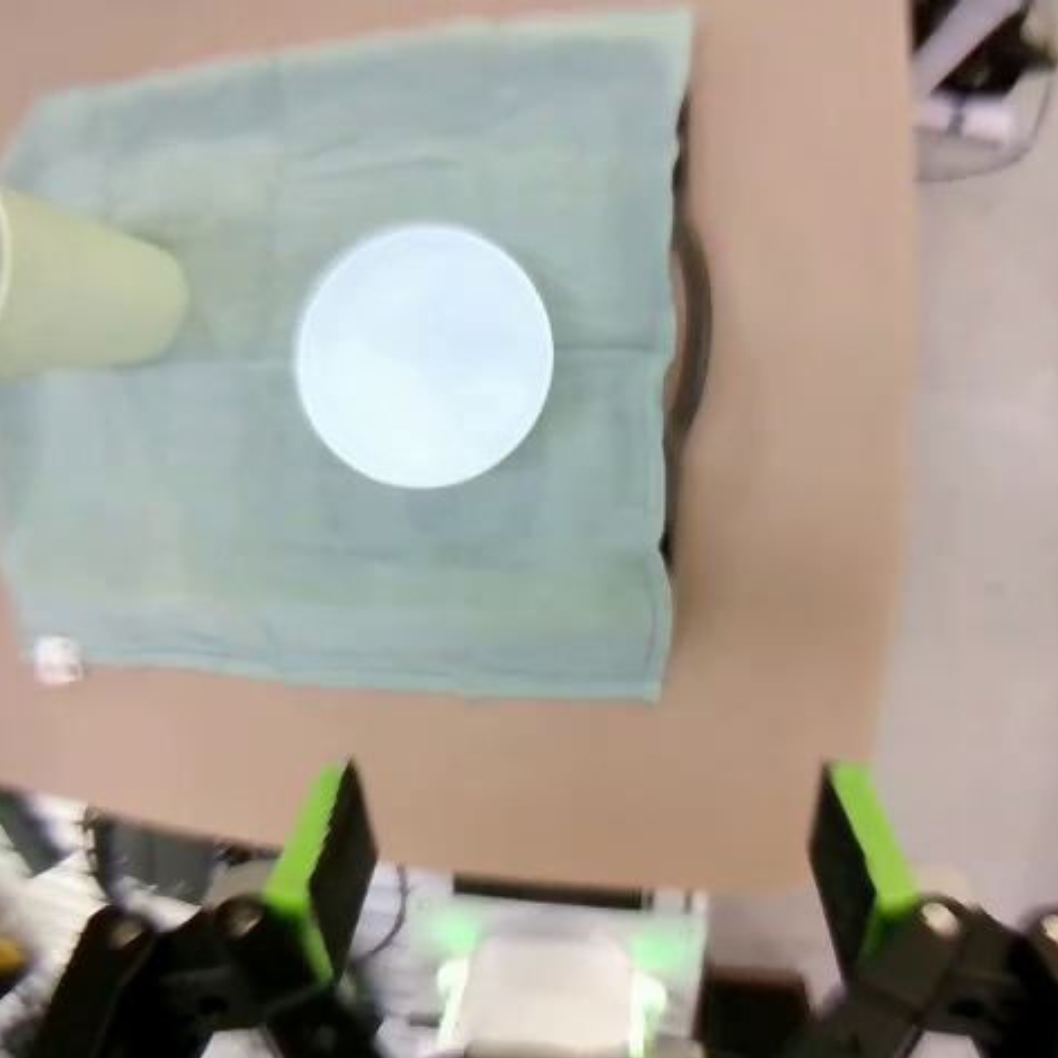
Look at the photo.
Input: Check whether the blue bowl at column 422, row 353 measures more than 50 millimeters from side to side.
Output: yes
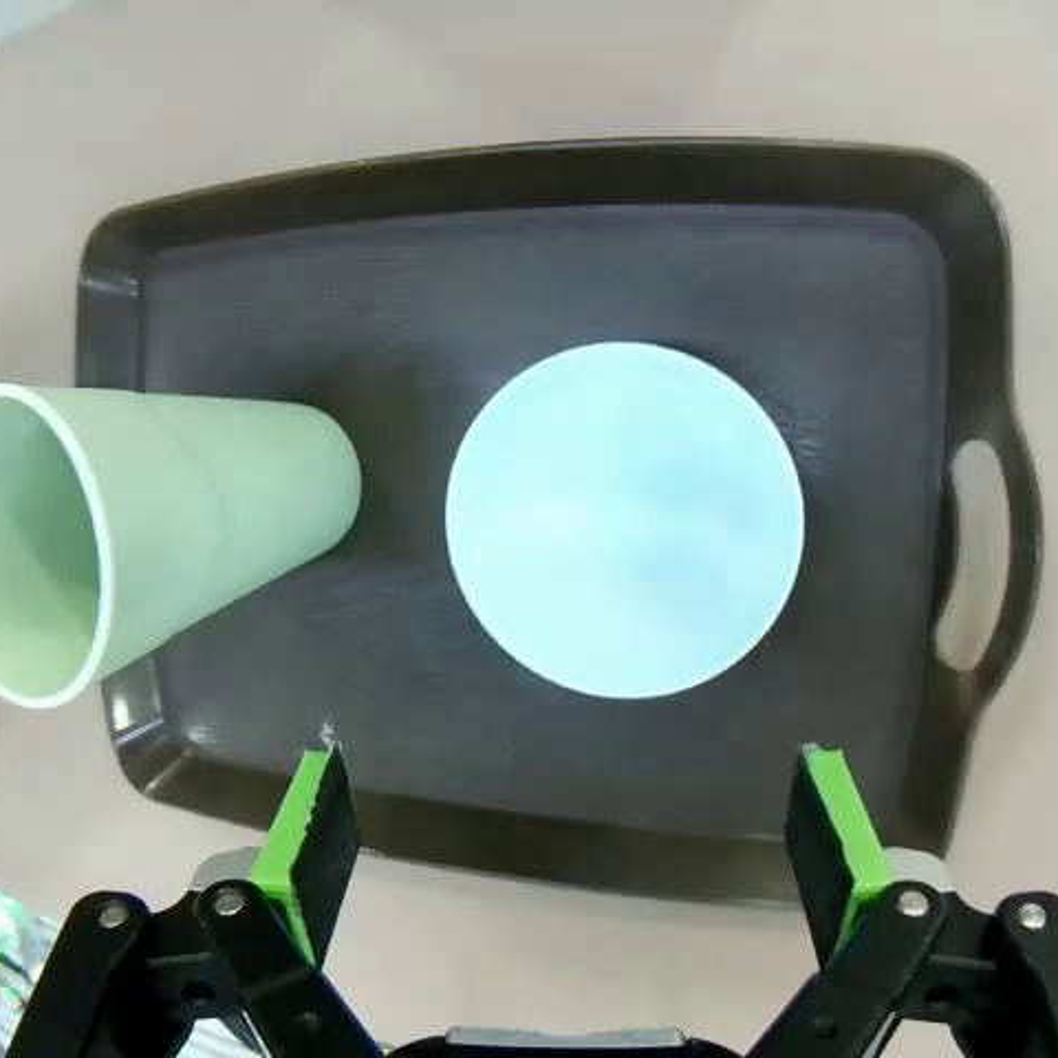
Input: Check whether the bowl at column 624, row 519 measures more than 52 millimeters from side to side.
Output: yes
